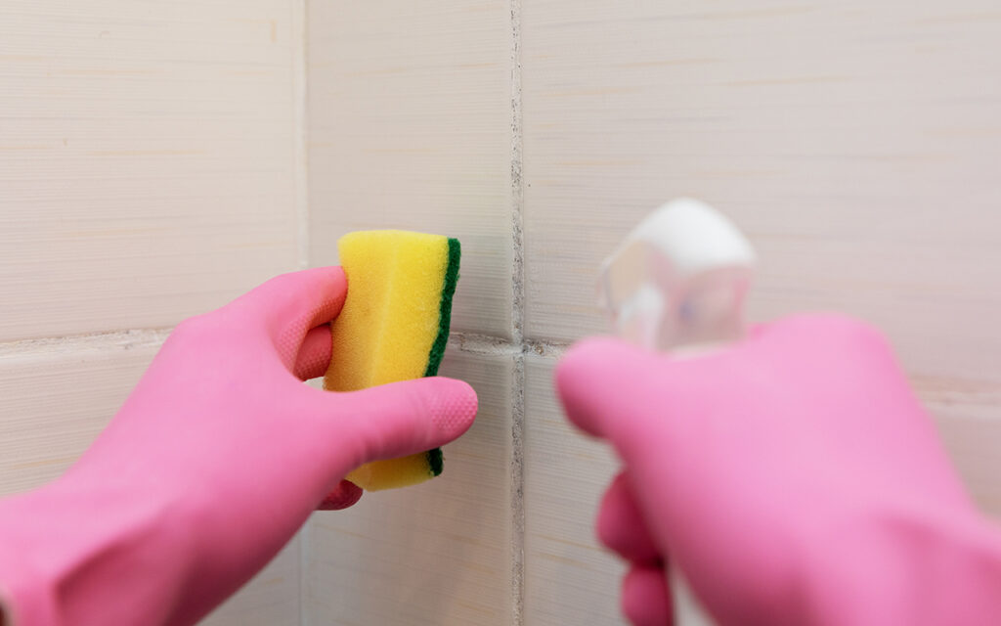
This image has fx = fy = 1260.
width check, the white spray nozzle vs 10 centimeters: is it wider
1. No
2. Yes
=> 1.
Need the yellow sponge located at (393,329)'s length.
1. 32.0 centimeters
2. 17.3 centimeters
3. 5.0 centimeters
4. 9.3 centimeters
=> 4.
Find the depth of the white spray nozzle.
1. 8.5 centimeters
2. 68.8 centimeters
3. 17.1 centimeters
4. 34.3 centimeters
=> 4.
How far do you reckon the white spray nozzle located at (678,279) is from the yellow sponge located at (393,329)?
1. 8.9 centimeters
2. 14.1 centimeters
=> 2.
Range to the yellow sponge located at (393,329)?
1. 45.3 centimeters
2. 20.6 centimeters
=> 1.
